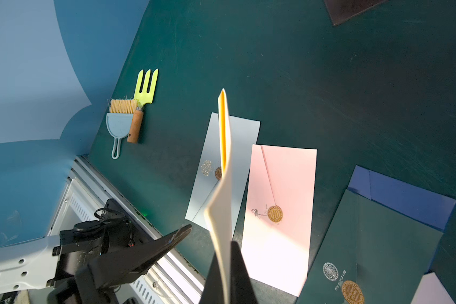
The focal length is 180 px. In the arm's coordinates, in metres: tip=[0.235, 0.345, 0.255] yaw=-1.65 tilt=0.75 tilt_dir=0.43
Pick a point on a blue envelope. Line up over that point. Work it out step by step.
Blue envelope: at (429, 207)
Going straight down, the gripper lands at: (281, 207)
Offset right in the image ~ 0.188 m
Offset up in the image ~ 0.008 m
Image right, in the arm's axes = (cos(yaw), sin(yaw)) = (cos(-1.65), sin(-1.65)) = (-0.079, -0.997)
Image up, in the arm's axes = (-sin(yaw), cos(yaw)) = (0.997, -0.079)
Move = offset right * image right + offset up * image up = 0.188 * (-0.079, -0.997) + 0.008 * (0.997, -0.079) = (-0.007, -0.188) m
New position = tip + move = (0.235, 0.345) + (-0.007, -0.188) = (0.228, 0.157) m
Length of the move = sqrt((-0.007)**2 + (-0.188)**2) = 0.188 m
Already lined up (within 0.02 m)? 0.188 >= 0.02, so no
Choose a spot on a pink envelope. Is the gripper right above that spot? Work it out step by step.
Pink envelope: at (283, 168)
Going straight down, the gripper lands at: (281, 207)
Offset right in the image ~ 0.007 m
Offset up in the image ~ 0.062 m
Image right, in the arm's axes = (cos(yaw), sin(yaw)) = (cos(-1.65), sin(-1.65)) = (-0.079, -0.997)
Image up, in the arm's axes = (-sin(yaw), cos(yaw)) = (0.997, -0.079)
Move = offset right * image right + offset up * image up = 0.007 * (-0.079, -0.997) + 0.062 * (0.997, -0.079) = (0.061, -0.012) m
New position = tip + move = (0.235, 0.345) + (0.061, -0.012) = (0.296, 0.333) m
Length of the move = sqrt(0.061**2 + (-0.012)**2) = 0.062 m
Lined up (within 0.02 m)? 0.062 >= 0.02, so no
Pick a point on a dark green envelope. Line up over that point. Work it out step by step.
Dark green envelope: at (377, 247)
Going straight down, the gripper lands at: (281, 207)
Offset right in the image ~ 0.127 m
Offset up in the image ~ -0.046 m
Image right, in the arm's axes = (cos(yaw), sin(yaw)) = (cos(-1.65), sin(-1.65)) = (-0.079, -0.997)
Image up, in the arm's axes = (-sin(yaw), cos(yaw)) = (0.997, -0.079)
Move = offset right * image right + offset up * image up = 0.127 * (-0.079, -0.997) + (-0.046) * (0.997, -0.079) = (-0.056, -0.123) m
New position = tip + move = (0.235, 0.345) + (-0.056, -0.123) = (0.179, 0.222) m
Length of the move = sqrt((-0.056)**2 + (-0.123)**2) = 0.135 m
Already lined up (within 0.02 m)? 0.135 >= 0.02, so no
